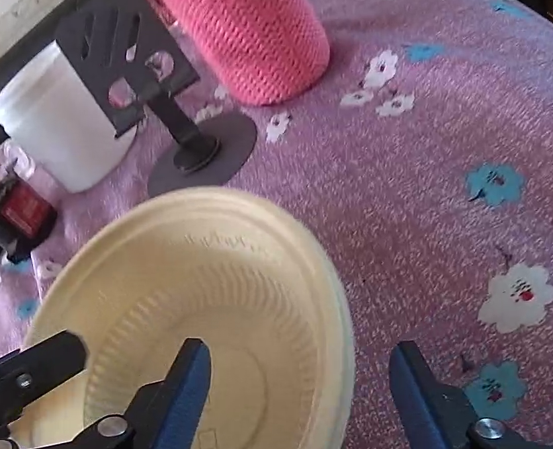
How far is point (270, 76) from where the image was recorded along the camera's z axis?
24.2 centimetres

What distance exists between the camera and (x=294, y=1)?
8.58 inches

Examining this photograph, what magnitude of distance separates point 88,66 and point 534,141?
23.8cm

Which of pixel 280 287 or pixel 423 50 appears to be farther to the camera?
pixel 423 50

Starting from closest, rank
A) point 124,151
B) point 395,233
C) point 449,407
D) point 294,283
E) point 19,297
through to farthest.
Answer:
1. point 449,407
2. point 294,283
3. point 395,233
4. point 19,297
5. point 124,151

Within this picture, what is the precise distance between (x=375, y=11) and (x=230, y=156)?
165 millimetres

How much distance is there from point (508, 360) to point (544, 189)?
0.234 ft

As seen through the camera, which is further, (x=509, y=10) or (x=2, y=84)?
(x=2, y=84)

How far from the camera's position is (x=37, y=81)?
246 millimetres

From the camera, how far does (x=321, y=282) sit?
0.11m

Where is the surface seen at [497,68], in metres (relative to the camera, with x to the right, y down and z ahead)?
(0.115, -0.083, 0.179)

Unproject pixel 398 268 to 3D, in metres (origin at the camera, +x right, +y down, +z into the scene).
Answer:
(0.048, 0.017, 0.153)

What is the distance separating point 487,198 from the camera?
0.15 m

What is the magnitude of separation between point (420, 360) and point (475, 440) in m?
0.03

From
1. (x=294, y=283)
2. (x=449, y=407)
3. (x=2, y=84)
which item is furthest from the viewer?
(x=2, y=84)

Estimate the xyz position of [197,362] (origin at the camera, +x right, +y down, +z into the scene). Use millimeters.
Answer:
(-22, 38, 108)

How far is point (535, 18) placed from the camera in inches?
8.04

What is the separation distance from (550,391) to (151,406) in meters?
0.12

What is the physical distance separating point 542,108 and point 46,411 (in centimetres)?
26.1

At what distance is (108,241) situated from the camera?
170mm

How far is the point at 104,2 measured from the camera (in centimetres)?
19.7

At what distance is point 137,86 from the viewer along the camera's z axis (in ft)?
0.72

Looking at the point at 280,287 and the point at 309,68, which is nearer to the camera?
the point at 280,287
